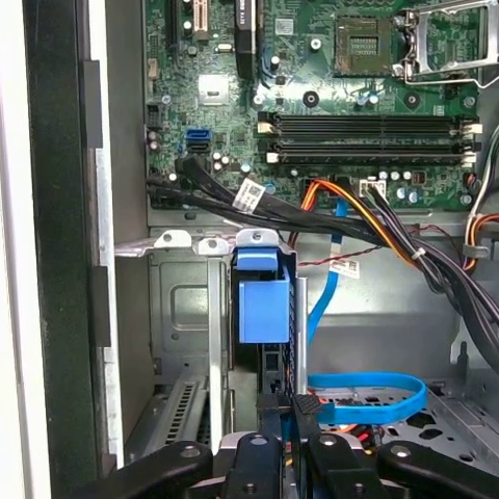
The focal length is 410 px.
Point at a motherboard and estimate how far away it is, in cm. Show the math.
Position in the image: (284, 90)
Edge pixels: (146, 105), (476, 105)
Size in pixels = 476 - 146 = 330 px
Actual size ≈ 24.4 cm
Depth = focal length * actual size / size in pixels = 410 * 24.4 / 330 = 30.3 cm
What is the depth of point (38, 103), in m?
0.146
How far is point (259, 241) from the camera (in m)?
0.169
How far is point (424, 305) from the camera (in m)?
0.338
